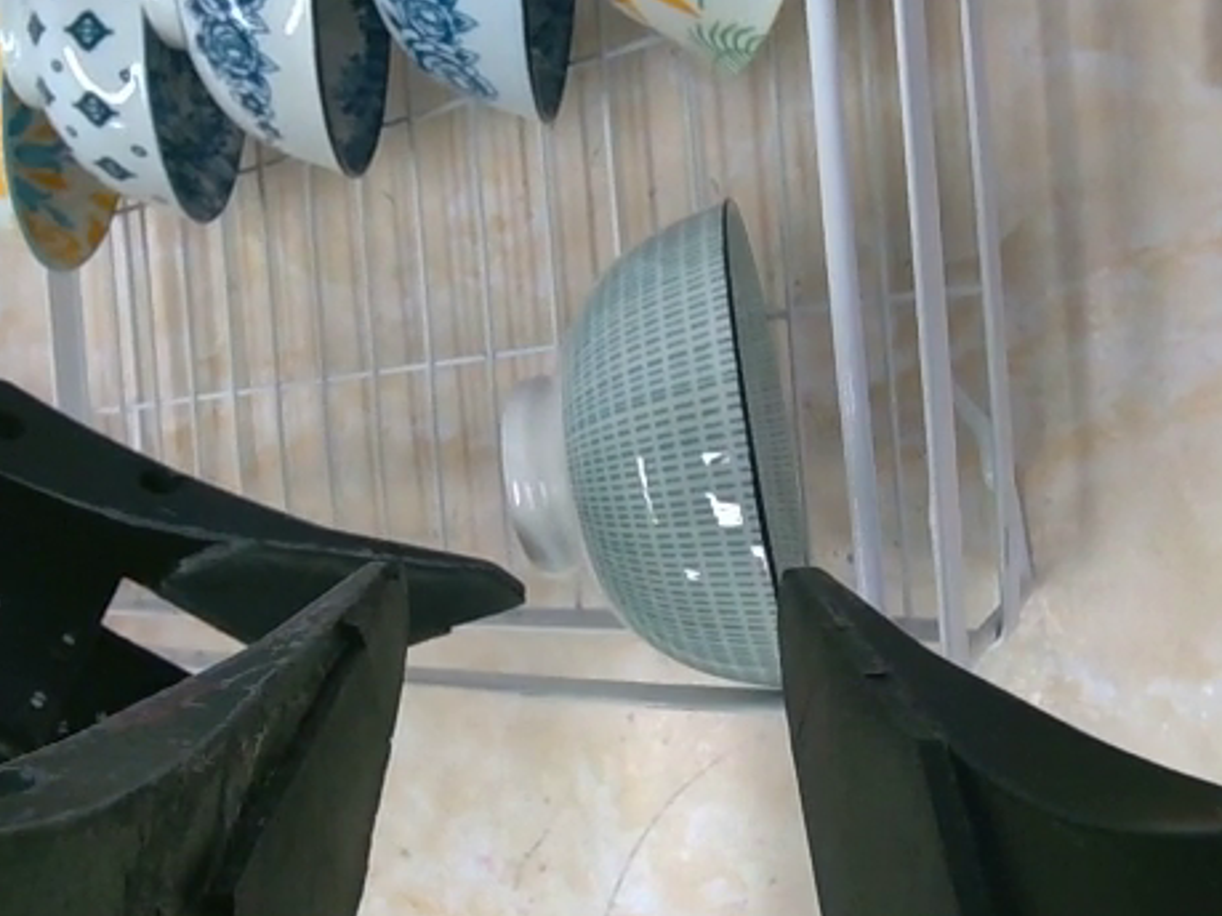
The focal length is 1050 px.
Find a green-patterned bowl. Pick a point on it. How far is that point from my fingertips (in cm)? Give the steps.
Where the fingertips would meet: at (593, 574), depth ≈ 14.9 cm
Green-patterned bowl: at (658, 464), depth ≈ 21.0 cm
Forward = object depth - fingertip depth = 21.0 - 14.9 = 6.1 cm
Right of the fingertips ≈ 1.2 cm
Down from the fingertips ≈ -1.4 cm
Straight-line distance = sqrt(forward^2 + right^2 + down^2) = sqrt(6.1^2 + 1.2^2 + (-1.4)^2) = 6.4 cm
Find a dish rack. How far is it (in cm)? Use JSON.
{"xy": [315, 350], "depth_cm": 45.0}
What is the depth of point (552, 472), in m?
0.228
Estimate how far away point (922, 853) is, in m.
0.084
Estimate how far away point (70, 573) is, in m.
0.227
